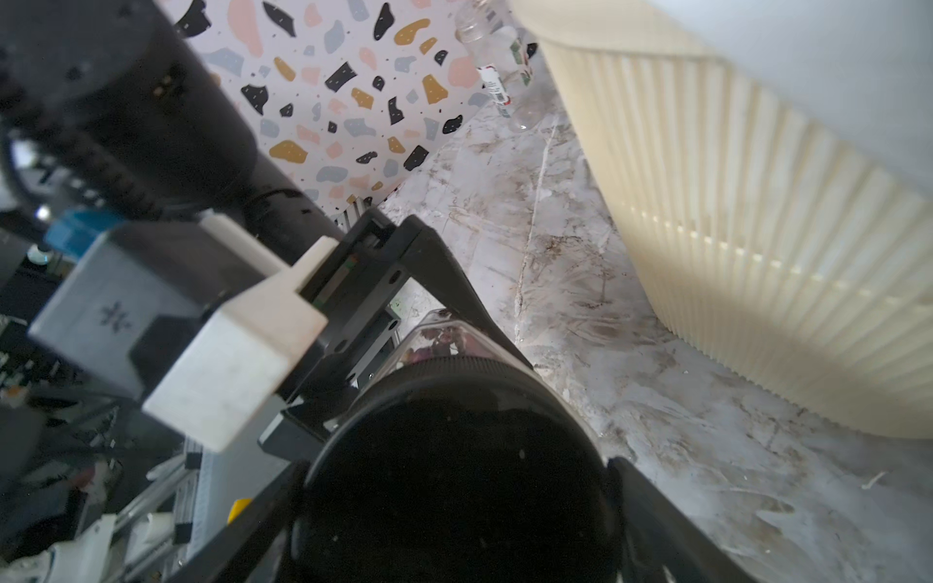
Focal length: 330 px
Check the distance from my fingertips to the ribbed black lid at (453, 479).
Estimated at 1.9 centimeters.
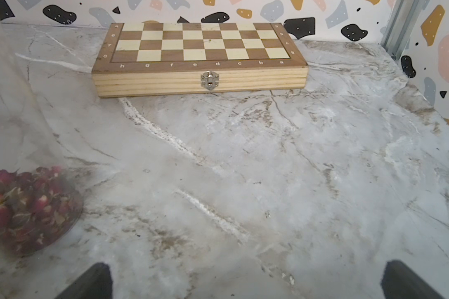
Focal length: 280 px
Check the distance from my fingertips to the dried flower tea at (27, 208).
Estimated at 14.9 centimeters.
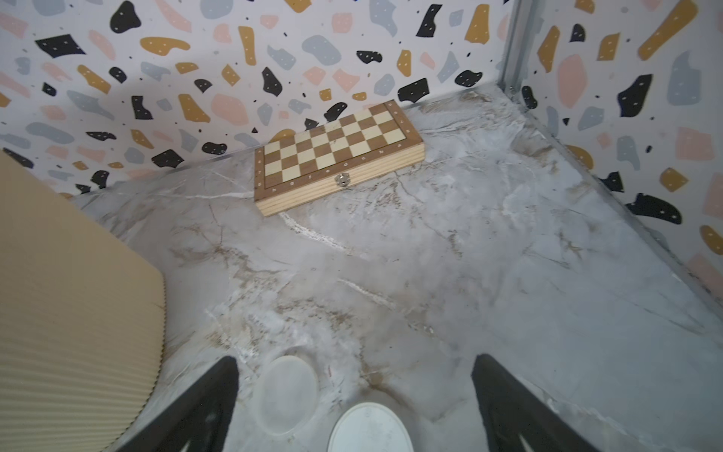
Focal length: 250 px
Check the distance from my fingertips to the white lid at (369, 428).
Estimated at 13.2 centimeters.
